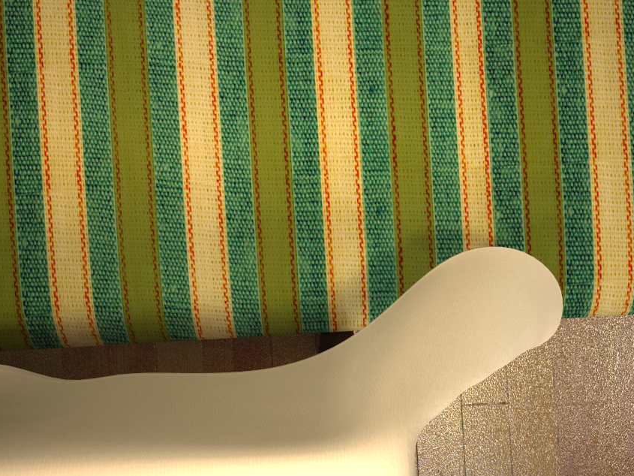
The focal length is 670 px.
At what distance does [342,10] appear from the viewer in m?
0.93

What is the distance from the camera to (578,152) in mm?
919

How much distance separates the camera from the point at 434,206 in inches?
36.3

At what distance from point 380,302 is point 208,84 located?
0.39 metres

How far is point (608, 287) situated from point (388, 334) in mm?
426

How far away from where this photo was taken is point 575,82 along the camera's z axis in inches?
36.2

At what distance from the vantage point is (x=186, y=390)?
27.7 inches

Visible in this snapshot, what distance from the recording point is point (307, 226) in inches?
36.5

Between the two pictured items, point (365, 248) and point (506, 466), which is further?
point (506, 466)

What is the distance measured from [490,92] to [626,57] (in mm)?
197

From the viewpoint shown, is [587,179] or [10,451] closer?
[10,451]

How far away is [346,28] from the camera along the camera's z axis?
3.04ft

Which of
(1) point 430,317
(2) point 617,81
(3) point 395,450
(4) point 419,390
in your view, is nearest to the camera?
(3) point 395,450

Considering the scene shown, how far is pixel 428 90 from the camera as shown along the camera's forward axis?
0.92m

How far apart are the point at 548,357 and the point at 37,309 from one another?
0.90m

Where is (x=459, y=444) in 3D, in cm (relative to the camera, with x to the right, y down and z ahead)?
(27, 40, 126)

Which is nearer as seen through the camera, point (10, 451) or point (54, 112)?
point (10, 451)

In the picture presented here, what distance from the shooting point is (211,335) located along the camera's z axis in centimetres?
96

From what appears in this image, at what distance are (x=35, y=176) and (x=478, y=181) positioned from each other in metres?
0.61

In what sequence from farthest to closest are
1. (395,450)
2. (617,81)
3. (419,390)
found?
(617,81) → (419,390) → (395,450)

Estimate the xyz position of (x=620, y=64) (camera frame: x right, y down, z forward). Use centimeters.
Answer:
(42, -24, 92)

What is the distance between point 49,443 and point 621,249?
76cm

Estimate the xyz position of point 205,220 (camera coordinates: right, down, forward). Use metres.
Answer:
(-0.16, -0.02, 0.93)
